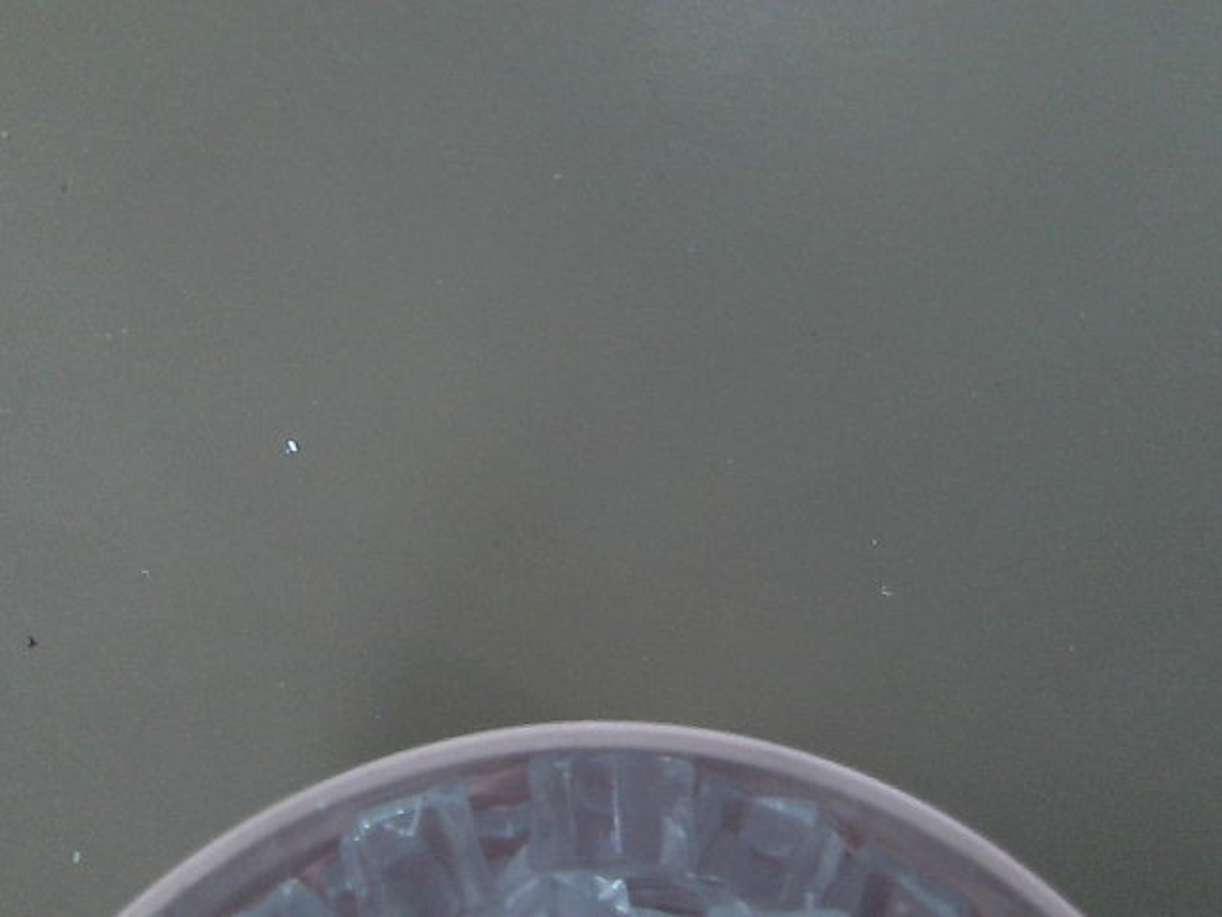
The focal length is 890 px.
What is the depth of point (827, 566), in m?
0.230
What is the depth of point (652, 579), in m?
0.229
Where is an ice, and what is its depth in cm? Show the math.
Position in the image: (613, 810)
Edges: (531, 810), (692, 810)
Size in pixels = 692 - 531 = 161 px
Physical size ≈ 3.1 cm
Distance from the camera = focal length * physical size / size in pixels = 890 * 3.1 / 161 = 17.1 cm
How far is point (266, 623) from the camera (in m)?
0.226
